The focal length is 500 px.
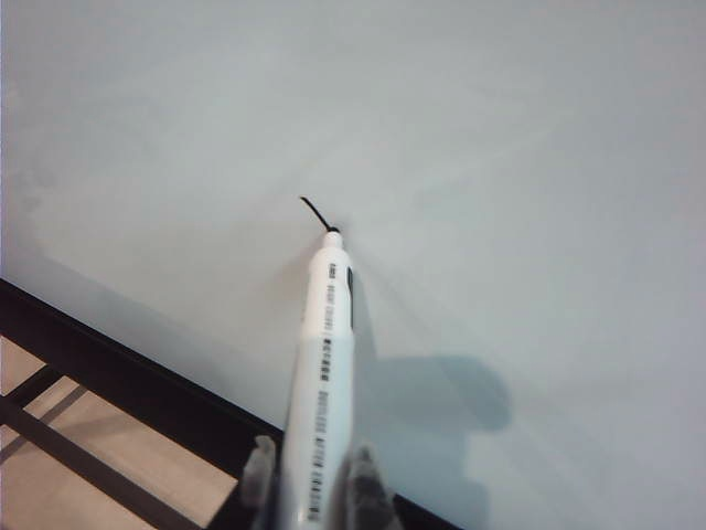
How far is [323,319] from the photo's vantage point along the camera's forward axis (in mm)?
126

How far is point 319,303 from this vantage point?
0.435 ft

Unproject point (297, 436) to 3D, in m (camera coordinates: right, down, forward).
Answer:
(-0.012, 0.033, 0.097)

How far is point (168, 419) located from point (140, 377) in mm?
41

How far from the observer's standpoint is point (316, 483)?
88mm

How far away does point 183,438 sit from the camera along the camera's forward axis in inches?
12.46

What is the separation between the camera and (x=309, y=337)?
0.401 ft

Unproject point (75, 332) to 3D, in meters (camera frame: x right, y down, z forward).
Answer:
(-0.210, 0.051, 0.373)

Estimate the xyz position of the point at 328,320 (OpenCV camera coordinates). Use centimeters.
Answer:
(-0.8, 1.4, 12.7)

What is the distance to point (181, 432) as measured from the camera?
32.0cm

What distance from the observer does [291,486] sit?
0.09 meters

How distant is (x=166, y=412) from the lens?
330 mm

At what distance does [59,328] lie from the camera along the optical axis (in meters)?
0.38
